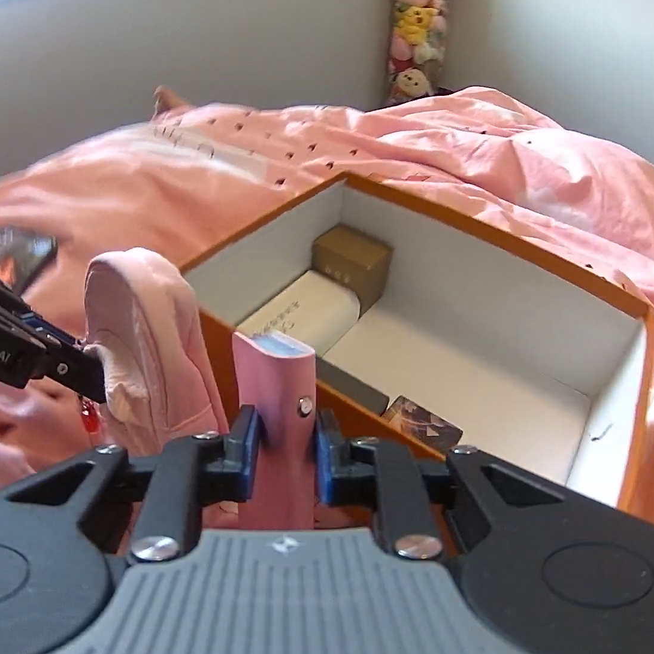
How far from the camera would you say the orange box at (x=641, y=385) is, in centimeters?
21.9 centimeters
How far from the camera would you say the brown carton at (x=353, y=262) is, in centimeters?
38.1 centimeters
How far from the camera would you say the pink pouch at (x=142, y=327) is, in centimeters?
15.8 centimeters
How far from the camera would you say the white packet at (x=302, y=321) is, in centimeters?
36.4 centimeters
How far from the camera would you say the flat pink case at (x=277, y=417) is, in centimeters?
12.7 centimeters
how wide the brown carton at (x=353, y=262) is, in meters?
0.075 meters
